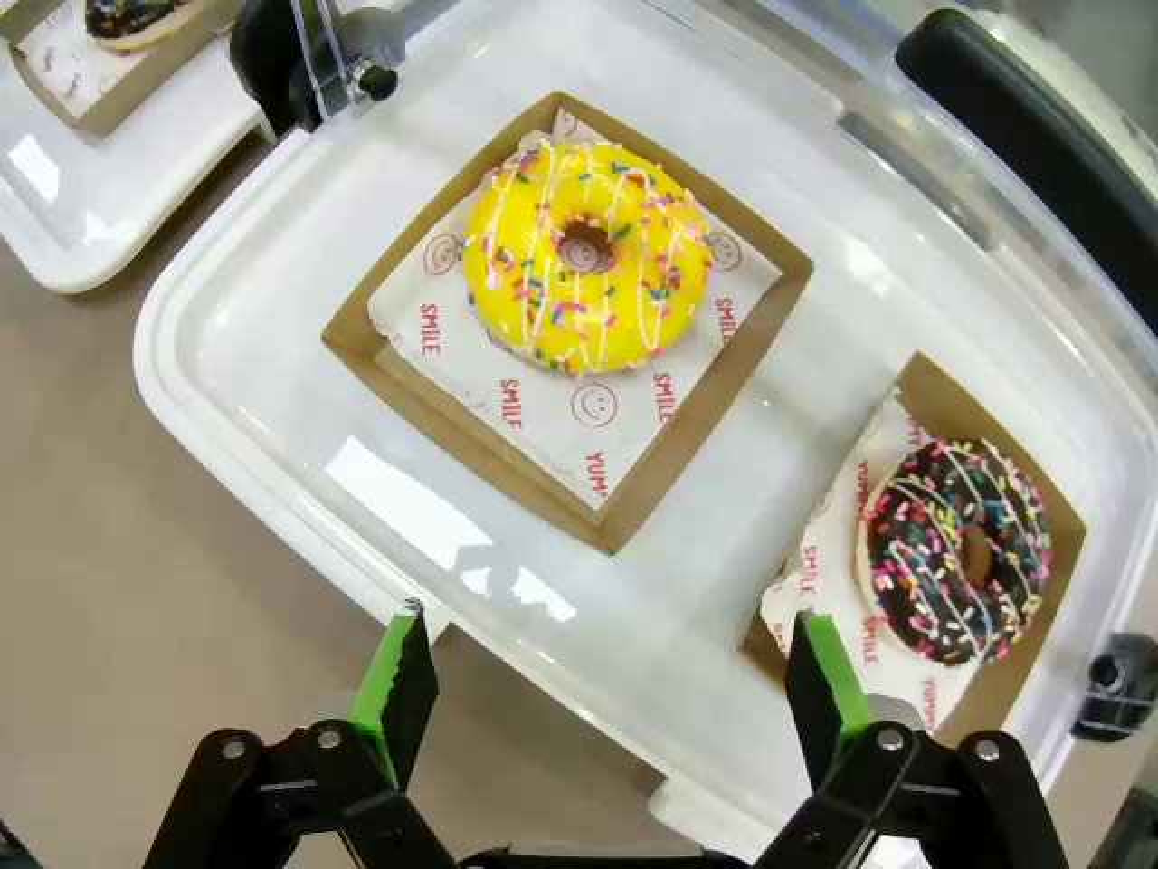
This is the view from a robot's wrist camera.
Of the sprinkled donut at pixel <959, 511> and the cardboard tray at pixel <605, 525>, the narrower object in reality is the sprinkled donut.
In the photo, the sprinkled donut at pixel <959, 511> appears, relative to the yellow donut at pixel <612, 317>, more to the right.
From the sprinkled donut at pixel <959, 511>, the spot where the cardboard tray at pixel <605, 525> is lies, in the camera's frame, 140 millimetres to the left, 4 millimetres down and 10 millimetres forward.
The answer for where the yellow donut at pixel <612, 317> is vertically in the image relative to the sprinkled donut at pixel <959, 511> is up.
